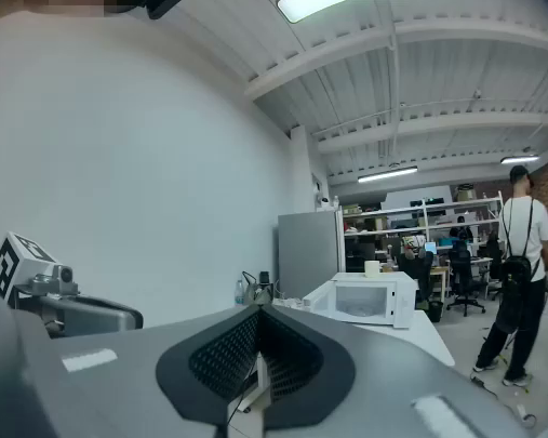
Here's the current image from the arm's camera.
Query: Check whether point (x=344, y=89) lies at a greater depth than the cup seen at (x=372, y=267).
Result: Yes
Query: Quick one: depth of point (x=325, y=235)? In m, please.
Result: 1.29 m
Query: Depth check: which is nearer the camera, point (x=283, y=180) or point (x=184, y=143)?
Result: Point (x=184, y=143)
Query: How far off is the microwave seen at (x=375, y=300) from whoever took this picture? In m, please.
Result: 0.91 m
